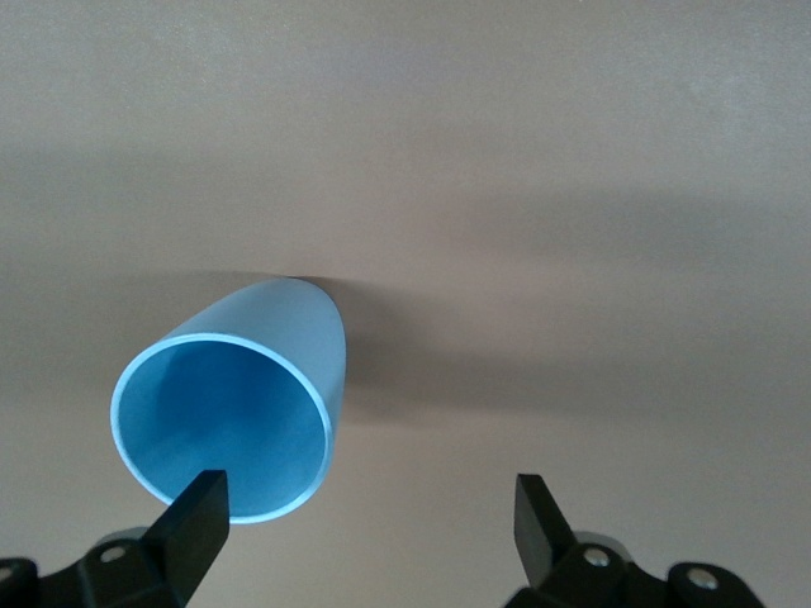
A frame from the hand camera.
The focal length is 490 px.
Please estimate the fingertips' distance from the cup near <241, 405>. Tell me briefly.
The separation between the fingertips and the cup near <241, 405> measures 0.099 m.
